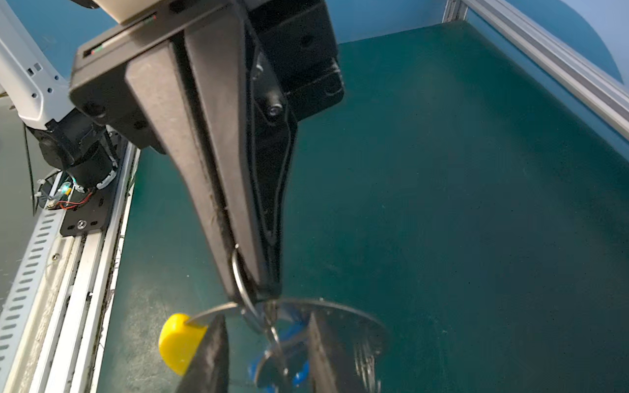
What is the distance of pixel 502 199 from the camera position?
1.623 ft

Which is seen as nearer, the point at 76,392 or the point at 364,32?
the point at 76,392

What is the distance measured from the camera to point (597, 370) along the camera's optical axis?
390 mm

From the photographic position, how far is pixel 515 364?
15.37 inches

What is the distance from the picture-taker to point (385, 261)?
445 millimetres

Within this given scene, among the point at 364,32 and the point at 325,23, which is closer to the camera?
the point at 325,23

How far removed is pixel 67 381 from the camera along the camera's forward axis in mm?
363

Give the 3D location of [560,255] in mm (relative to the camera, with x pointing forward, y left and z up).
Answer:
(452, -280, -57)

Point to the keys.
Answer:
[272, 367]

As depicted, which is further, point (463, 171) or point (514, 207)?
point (463, 171)

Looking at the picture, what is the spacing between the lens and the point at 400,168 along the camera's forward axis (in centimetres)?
52.2

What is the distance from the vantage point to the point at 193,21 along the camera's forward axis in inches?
3.85

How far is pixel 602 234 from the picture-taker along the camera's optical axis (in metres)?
0.468

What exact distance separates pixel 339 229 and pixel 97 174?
37.6cm

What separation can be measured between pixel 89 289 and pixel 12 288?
11.0 centimetres

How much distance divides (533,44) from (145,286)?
68.2cm

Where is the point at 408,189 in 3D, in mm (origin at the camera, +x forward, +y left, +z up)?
(502, -128, 14)

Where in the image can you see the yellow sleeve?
(179, 341)

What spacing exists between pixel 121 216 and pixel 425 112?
52.3 cm
